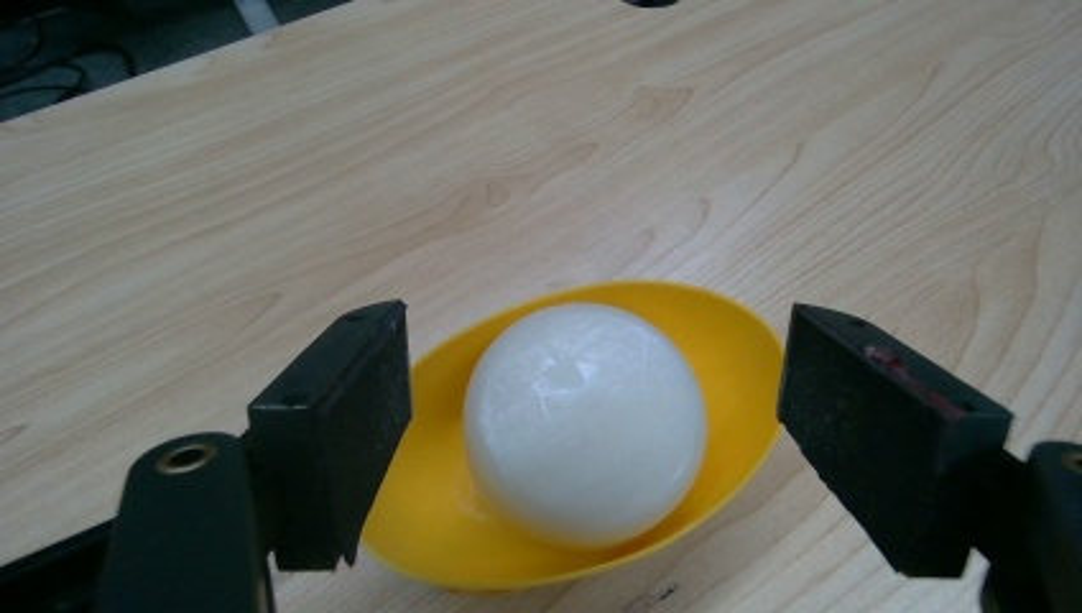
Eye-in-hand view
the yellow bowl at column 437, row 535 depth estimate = 15.2 cm
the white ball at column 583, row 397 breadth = 6.2 cm
